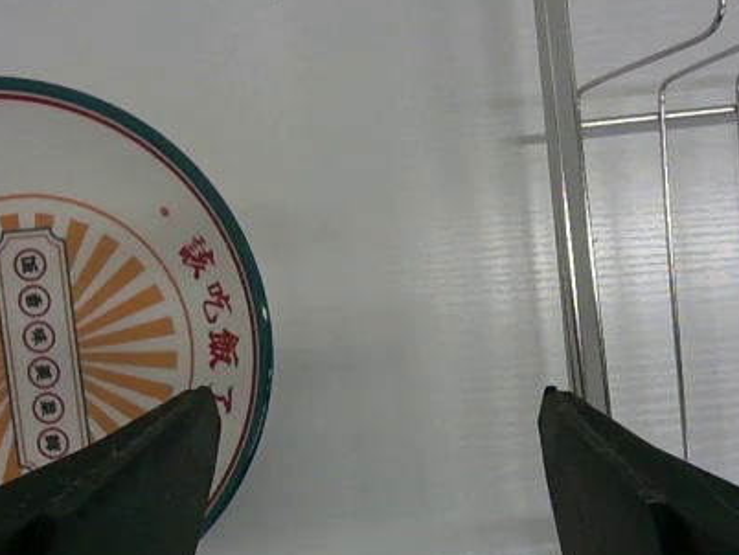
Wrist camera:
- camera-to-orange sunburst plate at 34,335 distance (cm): 28.4
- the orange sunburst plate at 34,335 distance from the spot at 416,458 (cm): 15.7
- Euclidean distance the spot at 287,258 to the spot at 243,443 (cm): 7.3
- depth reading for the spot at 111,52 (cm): 28.5
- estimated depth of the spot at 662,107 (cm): 28.0
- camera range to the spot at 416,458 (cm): 28.4
